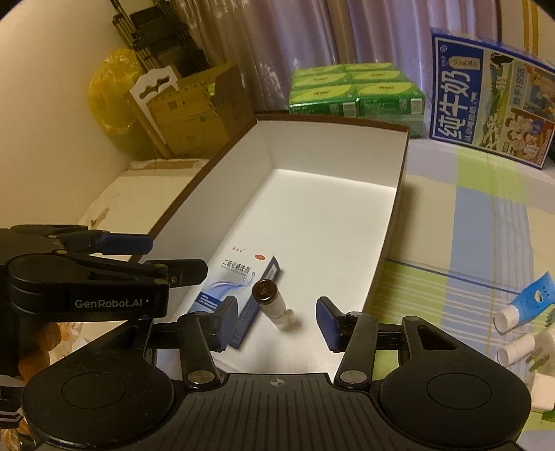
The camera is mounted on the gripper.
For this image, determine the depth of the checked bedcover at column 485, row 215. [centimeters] 30.2cm
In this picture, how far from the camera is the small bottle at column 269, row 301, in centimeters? 22.6cm
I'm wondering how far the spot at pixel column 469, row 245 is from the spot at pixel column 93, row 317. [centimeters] 39.8cm
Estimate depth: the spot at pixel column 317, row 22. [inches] 40.3in
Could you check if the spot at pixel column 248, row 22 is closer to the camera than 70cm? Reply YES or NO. NO
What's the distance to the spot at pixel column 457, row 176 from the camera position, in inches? 14.2in
